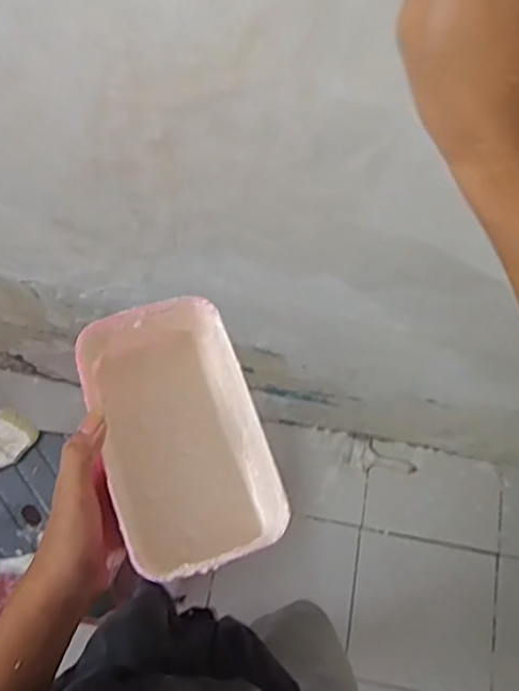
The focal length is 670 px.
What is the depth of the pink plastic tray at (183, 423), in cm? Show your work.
Opposite edges: (140, 305), (222, 566)
Real span ≈ 20.1 cm
Span in the image = √((222 − 140)² + (566 − 305)²) = 274 px
Distance = focal length × real span / span in the image = 670 × 20.1 / 274 = 49.1 cm
